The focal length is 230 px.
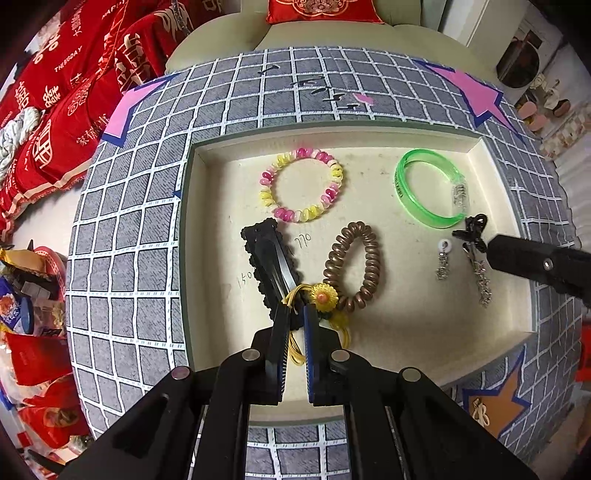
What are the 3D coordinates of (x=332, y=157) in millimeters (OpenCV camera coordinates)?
(29, -81, 182)

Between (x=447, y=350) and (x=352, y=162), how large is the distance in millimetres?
182

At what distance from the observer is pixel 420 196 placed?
17.7 cm

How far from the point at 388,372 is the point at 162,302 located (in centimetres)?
17.3

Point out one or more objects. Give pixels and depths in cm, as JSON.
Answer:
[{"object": "black hair clip", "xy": [269, 266], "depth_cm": 15.7}, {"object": "tray", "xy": [229, 206], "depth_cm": 17.8}, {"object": "grid cloth", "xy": [321, 93], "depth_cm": 21.2}]

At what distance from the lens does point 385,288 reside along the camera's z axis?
0.524 feet

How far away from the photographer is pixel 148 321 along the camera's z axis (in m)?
0.16

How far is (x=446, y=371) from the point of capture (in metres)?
0.14

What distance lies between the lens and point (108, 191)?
193 millimetres

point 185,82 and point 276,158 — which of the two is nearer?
point 276,158

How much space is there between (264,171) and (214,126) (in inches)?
3.56

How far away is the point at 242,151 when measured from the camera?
180mm

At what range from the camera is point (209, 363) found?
0.14 m

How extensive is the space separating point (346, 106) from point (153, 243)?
0.24m

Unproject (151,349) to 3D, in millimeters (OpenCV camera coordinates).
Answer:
(-126, 83, 154)

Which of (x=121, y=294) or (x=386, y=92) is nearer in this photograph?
(x=121, y=294)

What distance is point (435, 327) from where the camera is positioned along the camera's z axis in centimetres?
15.1

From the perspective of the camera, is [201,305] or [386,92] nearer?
[201,305]
